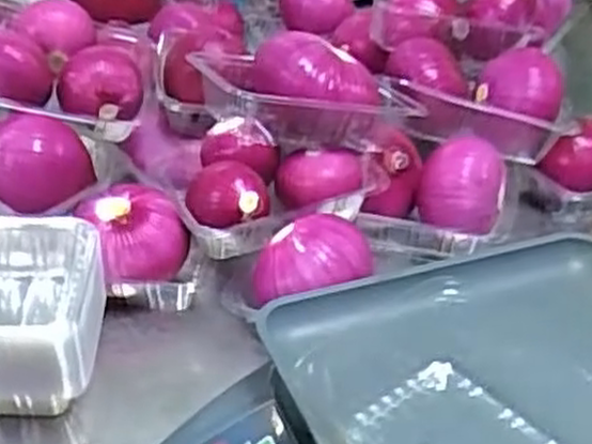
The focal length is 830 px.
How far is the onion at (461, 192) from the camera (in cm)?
72.5
